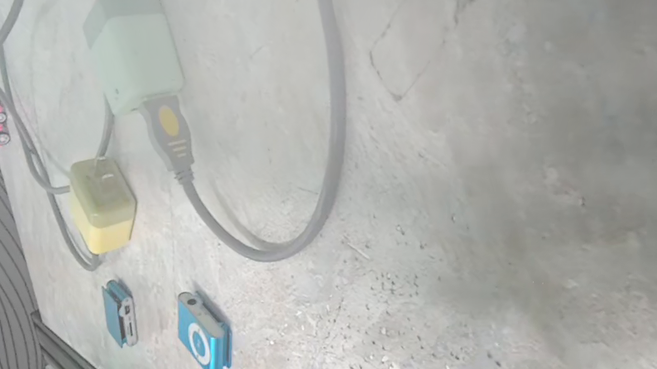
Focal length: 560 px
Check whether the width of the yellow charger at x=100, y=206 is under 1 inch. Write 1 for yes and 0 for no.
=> 0
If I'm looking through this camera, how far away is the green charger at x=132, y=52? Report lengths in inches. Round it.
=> 10 inches
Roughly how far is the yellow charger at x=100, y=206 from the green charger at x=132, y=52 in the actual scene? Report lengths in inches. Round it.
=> 5 inches
